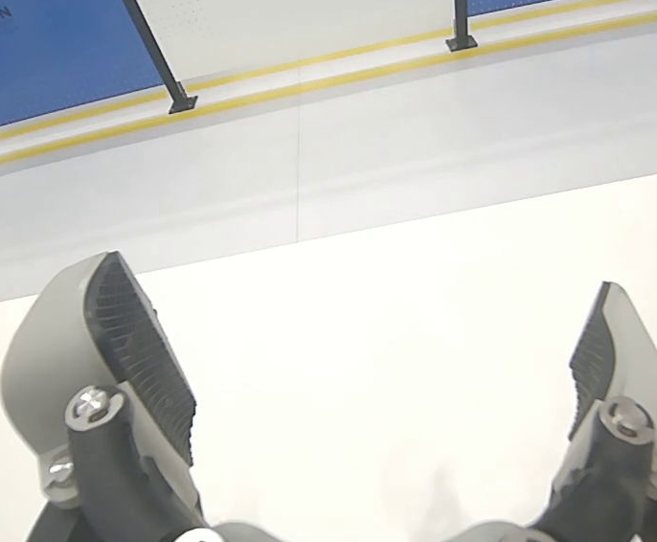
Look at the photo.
Depth-wise, which is further back, the spot at pixel (x=301, y=501) or the spot at pixel (x=463, y=124)?
A. the spot at pixel (x=463, y=124)
B. the spot at pixel (x=301, y=501)
A
Range to the spot at pixel (x=625, y=395)?
A. 0.09 metres
B. 0.13 metres
C. 0.20 metres
D. 0.31 metres
A
So how far away from us is the spot at pixel (x=47, y=275) in this picture?
A. 1.69 metres
B. 3.56 metres
A
How far is the spot at pixel (x=402, y=60) from where the picture was taken?
A. 1.33 metres
B. 5.09 metres
C. 2.08 metres
D. 3.25 metres
C
Please determine how far apart the spot at pixel (x=656, y=39) and the spot at pixel (x=75, y=119) are.
A. 4.85 metres
B. 8.30 metres
C. 2.83 metres
C
Work out how far the spot at pixel (x=656, y=39) is from the camera's viewpoint.
A. 1.80 metres
B. 2.73 metres
A
Estimate the camera's range to the spot at pixel (x=75, y=119).
A. 2.44 metres
B. 4.95 metres
C. 1.20 metres
A
